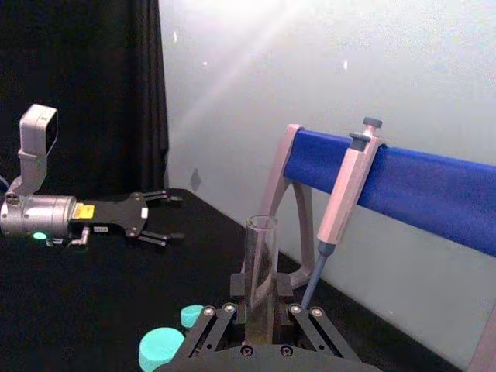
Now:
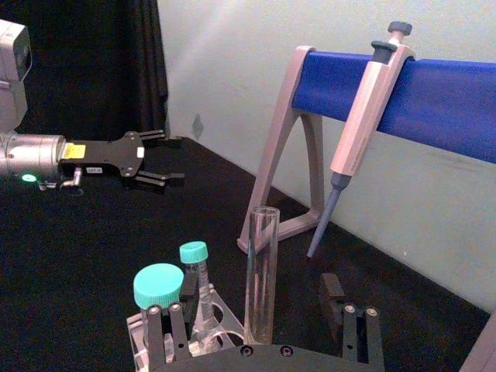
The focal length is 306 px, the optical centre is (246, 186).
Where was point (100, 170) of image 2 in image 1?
[106, 229]
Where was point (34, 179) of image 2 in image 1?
[44, 237]
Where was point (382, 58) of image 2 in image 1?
[358, 146]
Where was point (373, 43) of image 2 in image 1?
[350, 134]
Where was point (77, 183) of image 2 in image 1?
[84, 242]
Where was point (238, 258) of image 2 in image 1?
hidden
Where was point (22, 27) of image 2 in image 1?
[54, 111]
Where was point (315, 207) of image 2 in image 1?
[306, 265]
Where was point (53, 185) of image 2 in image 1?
[60, 241]
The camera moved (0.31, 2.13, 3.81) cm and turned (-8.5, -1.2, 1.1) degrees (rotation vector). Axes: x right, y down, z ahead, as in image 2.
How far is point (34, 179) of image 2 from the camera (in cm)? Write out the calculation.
Same point in image 1: (44, 237)
Lens distortion: small
With the camera's turn undone = (44, 237) rotated by (8.5, 1.2, -1.1) degrees = (56, 194)
Disparity in x = 56 - 34 = 22 px
Pixels from centre = 56 - 246 = -190 px
Depth = (focal length * move right - pixels from centre * move ahead) / disparity = (306 * 0.31 - (-190) * 3.81) / 22 = (94.86 - (-723.9)) / 22 = 818.76 / 22 = 37.2 cm
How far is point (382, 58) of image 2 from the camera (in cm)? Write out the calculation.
Same point in image 1: (358, 146)
Lens distortion: small
With the camera's turn undone = (358, 146) rotated by (8.5, 1.2, -1.1) degrees = (368, 96)
Disparity in y = 96 - 58 = 38 px
Pixels from centre = 96 - 186 = -90 px
Depth = (focal length * move down - pixels from centre * move ahead) / disparity = (306 * 2.13 - (-90) * 3.81) / 38 = (651.78 - (-342.9)) / 38 = 994.68 / 38 = 26.2 cm
